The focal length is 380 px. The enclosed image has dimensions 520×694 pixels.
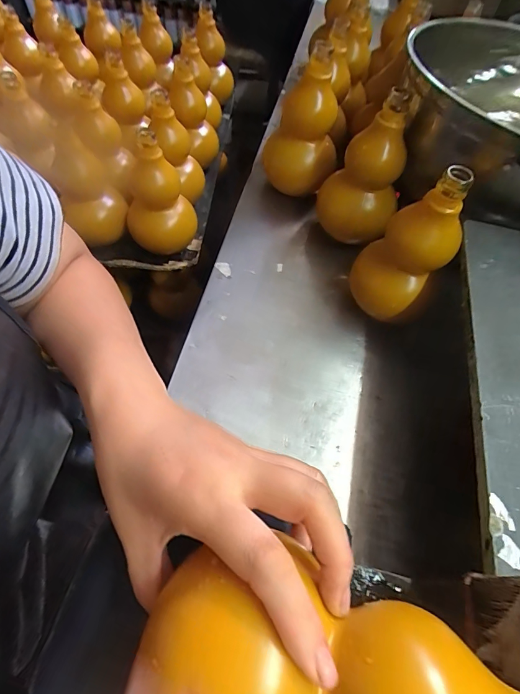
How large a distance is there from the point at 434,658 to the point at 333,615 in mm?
39

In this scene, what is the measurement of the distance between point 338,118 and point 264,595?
57.9 centimetres

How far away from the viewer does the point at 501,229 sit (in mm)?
370

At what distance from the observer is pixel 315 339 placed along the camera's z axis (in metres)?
0.441

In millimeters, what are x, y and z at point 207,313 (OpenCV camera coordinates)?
(-61, -39, 438)

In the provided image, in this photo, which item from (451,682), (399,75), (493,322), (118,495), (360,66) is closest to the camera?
(451,682)

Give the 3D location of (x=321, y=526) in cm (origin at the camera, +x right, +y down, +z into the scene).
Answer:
(2.6, 7.6, 15.9)

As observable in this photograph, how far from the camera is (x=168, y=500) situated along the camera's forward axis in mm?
164

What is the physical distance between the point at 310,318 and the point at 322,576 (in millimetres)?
331

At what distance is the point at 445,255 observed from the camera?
1.168 ft

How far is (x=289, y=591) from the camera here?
0.138 m

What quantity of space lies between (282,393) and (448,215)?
22.7cm

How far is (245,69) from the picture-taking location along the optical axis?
1234 millimetres

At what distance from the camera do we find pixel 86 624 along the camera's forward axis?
204 mm

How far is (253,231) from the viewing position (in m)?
0.531

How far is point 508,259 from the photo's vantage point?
0.348 metres

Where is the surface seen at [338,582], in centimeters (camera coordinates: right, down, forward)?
(3.2, 9.7, 15.5)

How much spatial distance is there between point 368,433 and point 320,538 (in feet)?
0.801

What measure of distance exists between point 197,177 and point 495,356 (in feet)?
1.759

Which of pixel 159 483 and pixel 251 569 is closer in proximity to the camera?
pixel 251 569

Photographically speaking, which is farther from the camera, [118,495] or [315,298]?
[315,298]

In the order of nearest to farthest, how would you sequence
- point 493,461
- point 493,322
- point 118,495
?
point 118,495 < point 493,461 < point 493,322

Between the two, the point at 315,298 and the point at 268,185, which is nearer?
the point at 315,298
